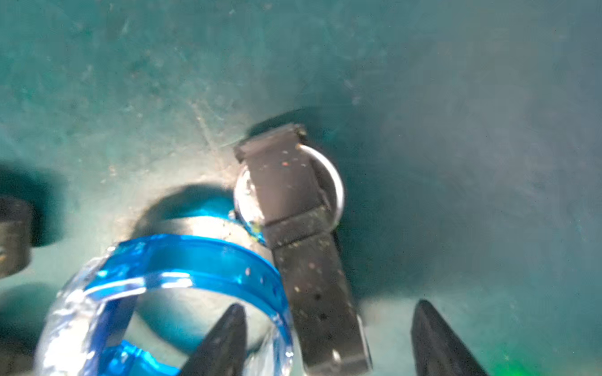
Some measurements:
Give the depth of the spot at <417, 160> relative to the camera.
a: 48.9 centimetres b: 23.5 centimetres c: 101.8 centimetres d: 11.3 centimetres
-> d
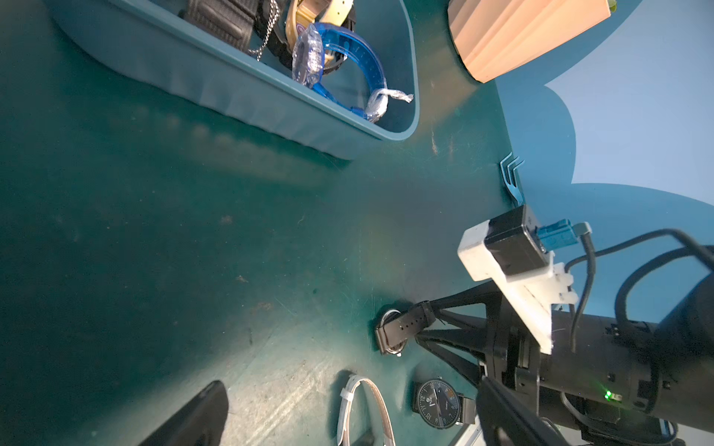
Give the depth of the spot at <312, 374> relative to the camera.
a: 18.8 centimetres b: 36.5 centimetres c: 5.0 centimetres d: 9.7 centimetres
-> a
